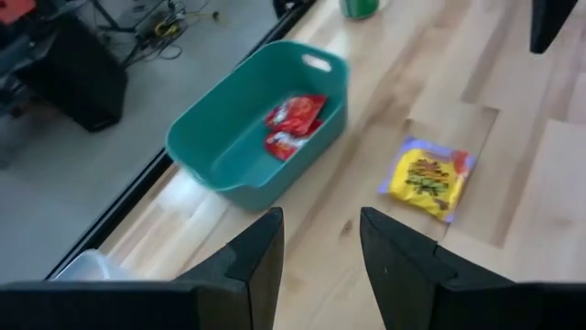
lateral correction for the lone yellow packet = Right
left/right shift for the teal bin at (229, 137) = 0.102 m left
fingertip approach distance the teal bin = 0.301 m
